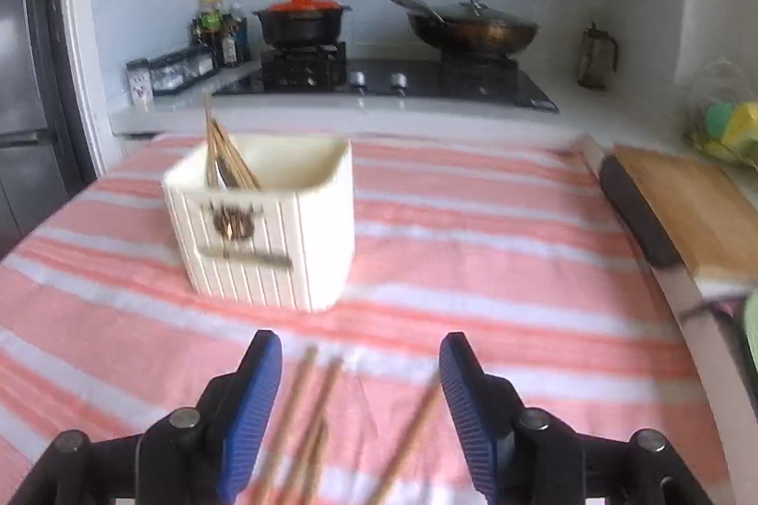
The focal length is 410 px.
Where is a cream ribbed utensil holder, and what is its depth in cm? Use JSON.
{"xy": [266, 230], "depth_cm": 33.3}
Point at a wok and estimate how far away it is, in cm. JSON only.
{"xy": [472, 31], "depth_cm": 76.2}
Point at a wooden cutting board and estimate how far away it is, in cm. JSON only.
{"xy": [705, 217], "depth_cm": 35.9}
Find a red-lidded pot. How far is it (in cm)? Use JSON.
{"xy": [303, 18], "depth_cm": 86.4}
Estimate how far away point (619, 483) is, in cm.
5.9
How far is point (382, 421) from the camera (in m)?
0.279
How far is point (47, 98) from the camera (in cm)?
75.6
